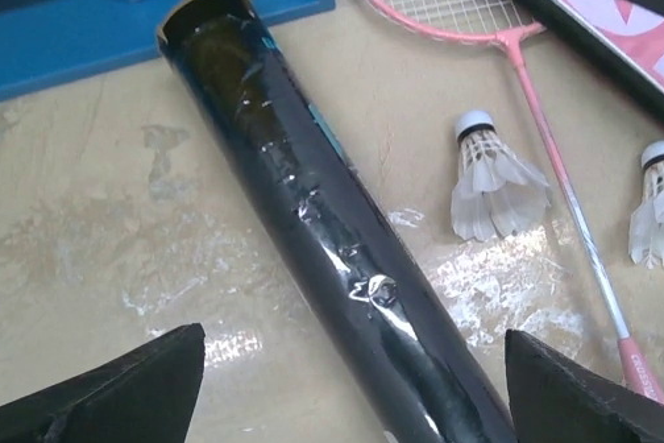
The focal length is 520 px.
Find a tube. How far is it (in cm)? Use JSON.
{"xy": [332, 261], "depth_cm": 28.3}
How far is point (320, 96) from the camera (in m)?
0.365
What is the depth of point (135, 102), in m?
0.357
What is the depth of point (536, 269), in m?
0.346
